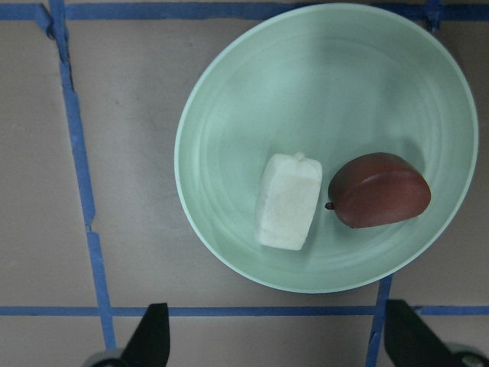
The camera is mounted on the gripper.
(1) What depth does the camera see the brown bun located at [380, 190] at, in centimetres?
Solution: It's roughly 22.7cm from the lens.
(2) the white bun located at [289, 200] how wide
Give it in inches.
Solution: Around 1.5in across.
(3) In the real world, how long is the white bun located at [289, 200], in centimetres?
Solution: Somewhere around 6.3cm.
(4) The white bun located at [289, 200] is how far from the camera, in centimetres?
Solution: Estimated at 22.2cm.
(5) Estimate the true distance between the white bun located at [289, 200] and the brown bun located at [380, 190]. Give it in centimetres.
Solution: About 5.9cm, straight-line.
